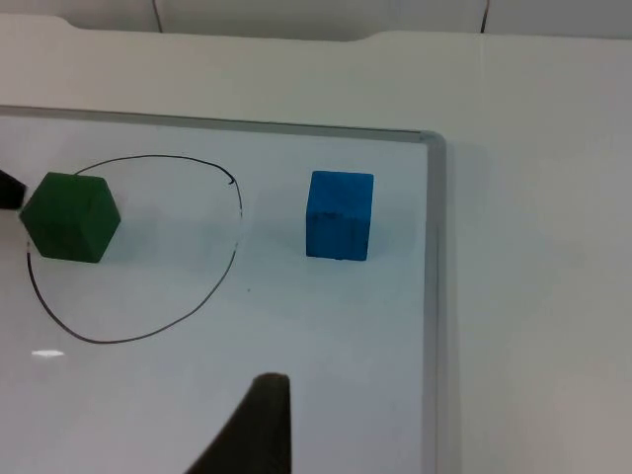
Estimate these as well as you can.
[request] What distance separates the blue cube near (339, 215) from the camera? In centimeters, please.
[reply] Approximately 44.4 cm
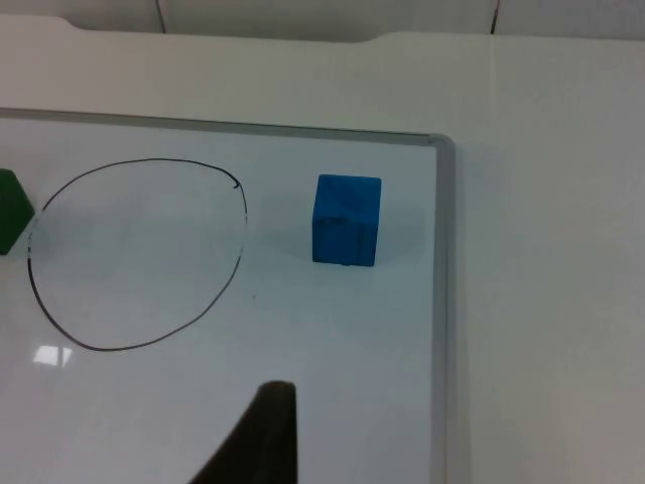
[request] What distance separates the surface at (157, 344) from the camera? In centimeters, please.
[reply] Approximately 43.8 cm
